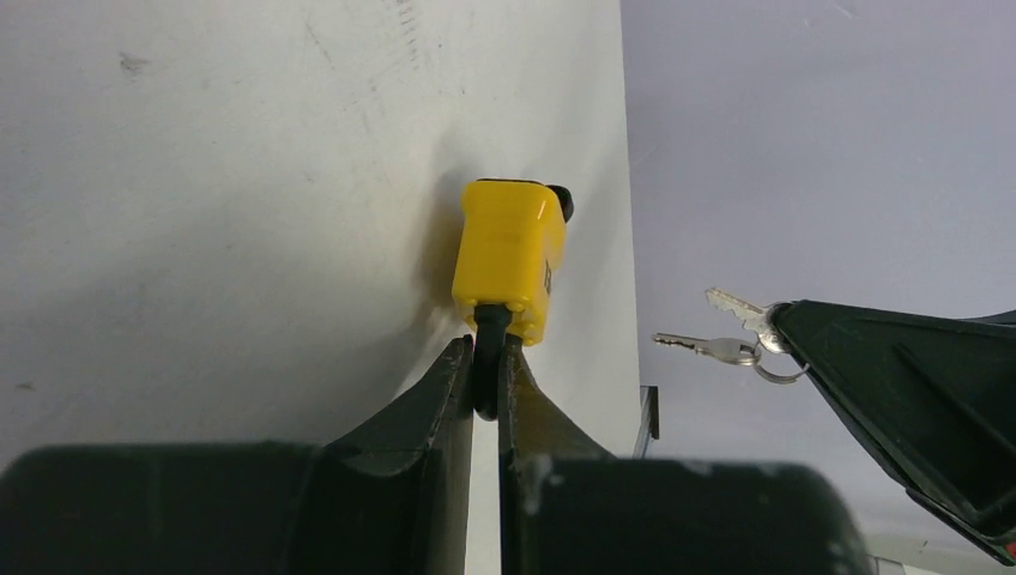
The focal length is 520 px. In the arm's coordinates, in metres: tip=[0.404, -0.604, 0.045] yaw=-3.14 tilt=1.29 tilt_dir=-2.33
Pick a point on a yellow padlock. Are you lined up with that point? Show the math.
Yellow padlock: at (509, 258)
Where the gripper would land, going straight down: (434, 347)
Error right in the picture: about -0.009 m (measured in the arm's xy plane; from this camera angle, the point appears right of the landing spot)
Error up in the picture: about 0.028 m
Picture right, in the arm's axes = (cos(yaw), sin(yaw)) = (cos(-3.14), sin(-3.14)) = (-1.000, -0.002)
Picture up, in the arm's axes = (-sin(yaw), cos(yaw)) = (0.002, -1.000)
Move = error right * picture right + error up * picture up = -0.009 * (-1.000, -0.002) + 0.028 * (0.002, -1.000) = (0.009, -0.028) m
New position = tip + move = (0.404, -0.604) + (0.009, -0.028) = (0.413, -0.632) m
Length of the move = sqrt(0.009^2 + (-0.028)^2) = 0.029 m
Lined up (within 0.02 m)? 0.029 >= 0.02, so no
